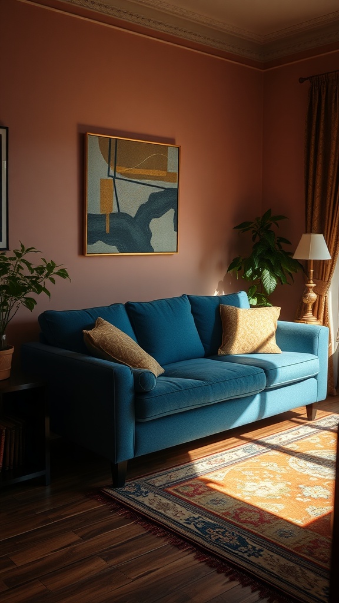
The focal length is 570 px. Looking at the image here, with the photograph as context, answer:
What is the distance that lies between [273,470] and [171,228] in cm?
227

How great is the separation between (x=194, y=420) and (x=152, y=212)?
192cm

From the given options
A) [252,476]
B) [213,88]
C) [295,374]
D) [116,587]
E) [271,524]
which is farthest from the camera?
[213,88]

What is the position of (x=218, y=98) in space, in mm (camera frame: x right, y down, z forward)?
(446, -1864, 5277)

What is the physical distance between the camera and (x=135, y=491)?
318 centimetres

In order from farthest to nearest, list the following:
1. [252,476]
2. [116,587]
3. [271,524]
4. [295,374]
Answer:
[295,374] → [252,476] → [271,524] → [116,587]

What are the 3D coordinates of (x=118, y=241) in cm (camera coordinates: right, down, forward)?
(-40, -48, 453)

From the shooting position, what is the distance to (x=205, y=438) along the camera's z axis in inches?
161

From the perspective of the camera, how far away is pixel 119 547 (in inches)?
103

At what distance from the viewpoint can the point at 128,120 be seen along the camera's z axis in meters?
4.56

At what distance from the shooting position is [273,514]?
116 inches

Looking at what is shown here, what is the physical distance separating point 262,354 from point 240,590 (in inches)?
90.8

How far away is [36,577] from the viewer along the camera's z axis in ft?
7.79

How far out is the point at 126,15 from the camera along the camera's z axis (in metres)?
4.43

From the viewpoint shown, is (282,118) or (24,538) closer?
(24,538)

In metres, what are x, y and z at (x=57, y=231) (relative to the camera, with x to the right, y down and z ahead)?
(-0.82, -0.51, 4.18)

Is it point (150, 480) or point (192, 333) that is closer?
point (150, 480)

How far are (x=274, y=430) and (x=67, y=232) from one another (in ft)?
7.00

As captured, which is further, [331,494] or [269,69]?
[269,69]

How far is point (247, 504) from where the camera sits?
3.04 m

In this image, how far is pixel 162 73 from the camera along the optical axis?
4.77 meters

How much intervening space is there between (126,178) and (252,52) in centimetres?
205

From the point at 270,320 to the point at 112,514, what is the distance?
7.29 feet
